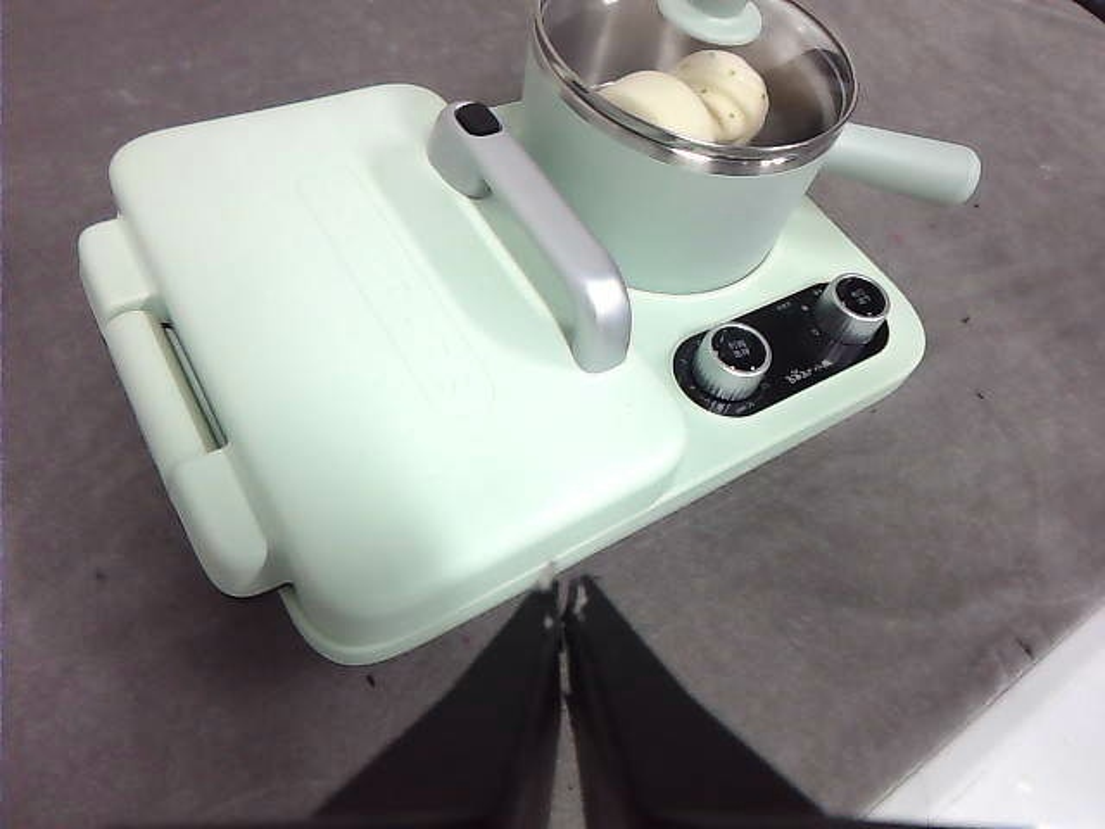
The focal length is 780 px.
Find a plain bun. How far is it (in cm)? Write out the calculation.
Pixel: (656, 101)
Edges: (617, 80), (718, 125)
Apparent span = sqrt((718 - 617)**2 + (125 - 80)**2) = 111 px
Physical span ~ 5.3 cm
Depth = focal length * physical span / apparent span = 780 * 5.3 / 111 = 37.2 cm
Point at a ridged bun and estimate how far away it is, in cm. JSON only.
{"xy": [731, 87], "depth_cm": 37.5}
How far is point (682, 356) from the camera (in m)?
0.38
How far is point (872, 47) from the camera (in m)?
0.69
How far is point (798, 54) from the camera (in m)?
0.38
